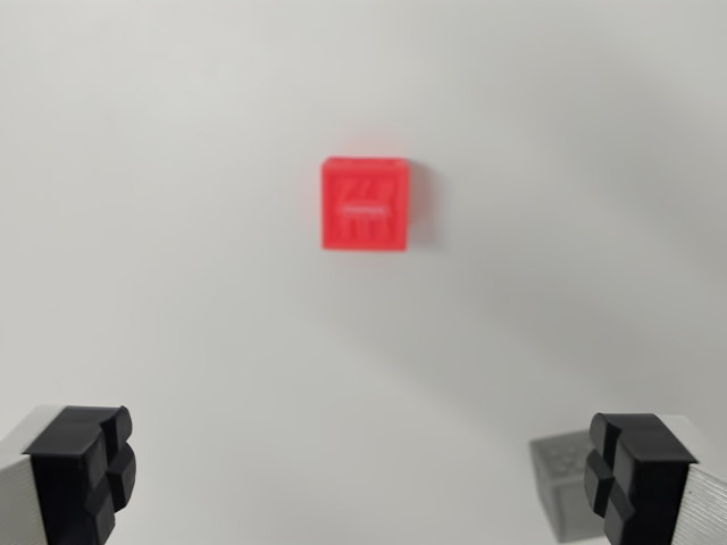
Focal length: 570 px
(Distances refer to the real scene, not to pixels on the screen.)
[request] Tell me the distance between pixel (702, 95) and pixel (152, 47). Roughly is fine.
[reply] Around 36 centimeters
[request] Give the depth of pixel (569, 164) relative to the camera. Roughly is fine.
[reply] Around 40 centimeters
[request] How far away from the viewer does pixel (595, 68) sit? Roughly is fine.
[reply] Around 38 centimeters
